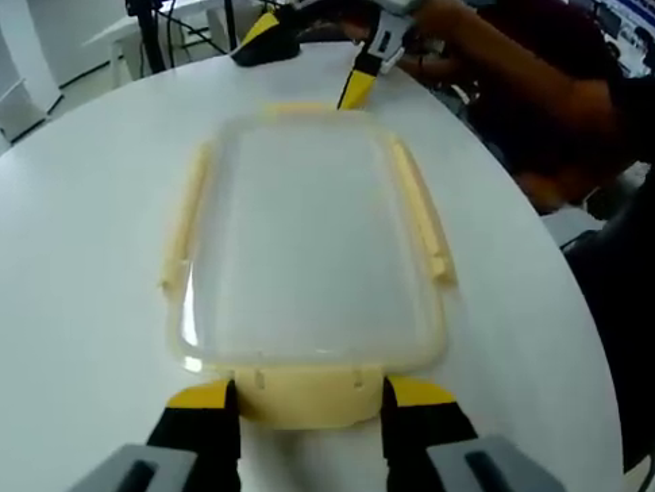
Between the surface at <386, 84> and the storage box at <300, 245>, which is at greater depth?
surface at <386, 84>

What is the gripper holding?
The gripper is holding the yellow clip on the edge of a clear plastic lid.

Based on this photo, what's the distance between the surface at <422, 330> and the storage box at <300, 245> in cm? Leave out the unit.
8.2

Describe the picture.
A gripper with black and yellow fingers grasps a yellow clip of a clear rectangular lid on a white round table, while a person handles another gripper on the far side.

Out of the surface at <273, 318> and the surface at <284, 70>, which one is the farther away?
surface at <284, 70>

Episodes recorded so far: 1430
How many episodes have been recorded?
So far, 1430 episodes have been recorded.

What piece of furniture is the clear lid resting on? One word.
Table

